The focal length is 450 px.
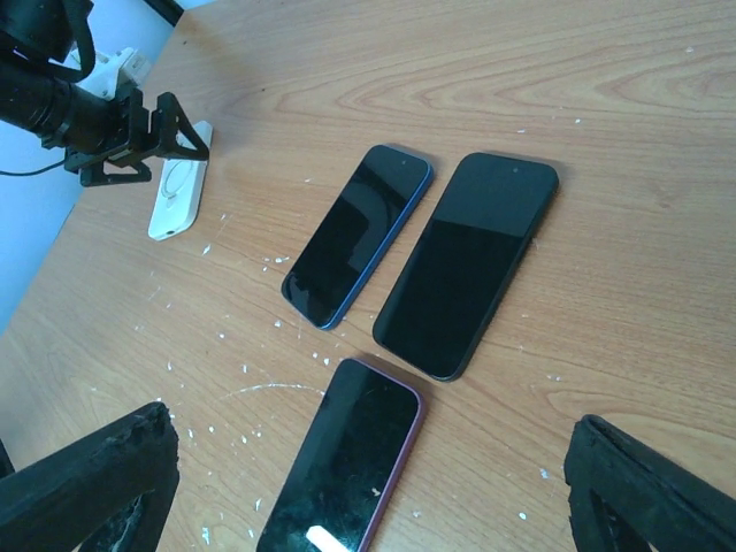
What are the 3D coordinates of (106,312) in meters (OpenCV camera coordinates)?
(-0.315, 0.046, 0.538)

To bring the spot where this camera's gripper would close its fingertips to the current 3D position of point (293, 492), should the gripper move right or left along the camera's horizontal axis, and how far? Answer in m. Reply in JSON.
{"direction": "left", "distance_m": 0.049}

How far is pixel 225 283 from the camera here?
1.397ft

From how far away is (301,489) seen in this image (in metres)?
0.288

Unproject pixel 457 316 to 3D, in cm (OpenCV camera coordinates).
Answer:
(5.4, 2.6, 27.3)

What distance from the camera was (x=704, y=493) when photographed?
0.065 meters

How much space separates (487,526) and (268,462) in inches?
6.33

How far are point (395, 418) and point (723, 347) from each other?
168 millimetres

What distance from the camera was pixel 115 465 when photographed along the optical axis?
78mm

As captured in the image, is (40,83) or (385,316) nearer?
(385,316)

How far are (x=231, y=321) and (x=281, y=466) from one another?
0.463ft

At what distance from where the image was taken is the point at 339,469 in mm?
277

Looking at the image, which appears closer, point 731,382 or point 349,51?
point 731,382

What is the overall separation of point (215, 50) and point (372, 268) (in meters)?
0.505

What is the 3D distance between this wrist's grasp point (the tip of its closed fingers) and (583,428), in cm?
4.3

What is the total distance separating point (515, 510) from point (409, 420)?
0.071 m

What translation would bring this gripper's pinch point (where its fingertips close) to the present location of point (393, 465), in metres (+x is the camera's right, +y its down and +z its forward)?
(0.014, 0.077, 0.162)

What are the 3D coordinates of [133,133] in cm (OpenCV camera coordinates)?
(-22.0, -13.2, 42.1)

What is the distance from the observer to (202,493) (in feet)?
1.128

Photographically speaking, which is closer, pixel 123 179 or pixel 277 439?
pixel 277 439

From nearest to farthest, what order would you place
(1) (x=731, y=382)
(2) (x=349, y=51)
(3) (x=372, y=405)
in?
(1) (x=731, y=382) → (3) (x=372, y=405) → (2) (x=349, y=51)

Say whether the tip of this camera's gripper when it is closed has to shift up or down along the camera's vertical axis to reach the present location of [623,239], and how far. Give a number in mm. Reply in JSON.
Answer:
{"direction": "up", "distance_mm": 51}

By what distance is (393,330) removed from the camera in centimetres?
29.6

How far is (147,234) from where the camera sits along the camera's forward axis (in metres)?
0.553

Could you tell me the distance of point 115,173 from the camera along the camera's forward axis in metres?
0.521

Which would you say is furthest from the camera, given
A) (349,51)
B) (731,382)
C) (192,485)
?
(349,51)

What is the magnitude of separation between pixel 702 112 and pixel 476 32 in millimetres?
188
